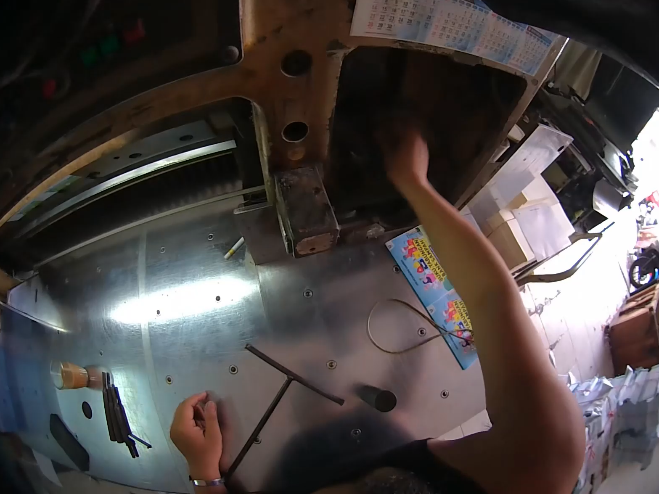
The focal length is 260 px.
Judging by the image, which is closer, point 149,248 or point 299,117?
point 299,117

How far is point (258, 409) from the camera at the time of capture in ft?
1.198

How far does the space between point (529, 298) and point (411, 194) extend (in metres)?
1.473

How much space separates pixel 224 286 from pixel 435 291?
410 mm

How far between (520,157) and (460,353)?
400 millimetres

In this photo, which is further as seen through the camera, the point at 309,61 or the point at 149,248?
the point at 149,248

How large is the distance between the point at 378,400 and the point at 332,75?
15.49 inches

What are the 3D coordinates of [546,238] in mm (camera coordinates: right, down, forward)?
(784, -32, 705)

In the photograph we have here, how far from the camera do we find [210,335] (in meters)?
0.418

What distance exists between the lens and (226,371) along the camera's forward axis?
1.282 feet

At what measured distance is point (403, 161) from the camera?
0.400 meters

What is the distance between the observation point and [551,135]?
1.044 feet

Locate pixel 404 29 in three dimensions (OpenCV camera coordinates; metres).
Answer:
(0.072, -0.223, 0.188)

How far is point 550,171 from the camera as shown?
3.409ft

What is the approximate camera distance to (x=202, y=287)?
454 mm

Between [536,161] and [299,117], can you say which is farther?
[536,161]

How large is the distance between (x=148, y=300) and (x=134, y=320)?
0.184ft

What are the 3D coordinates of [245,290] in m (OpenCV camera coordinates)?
(-0.156, 0.081, 0.461)

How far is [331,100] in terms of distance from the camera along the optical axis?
0.861ft

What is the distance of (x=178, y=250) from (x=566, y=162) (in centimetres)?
172.0

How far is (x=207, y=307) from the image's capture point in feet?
1.437
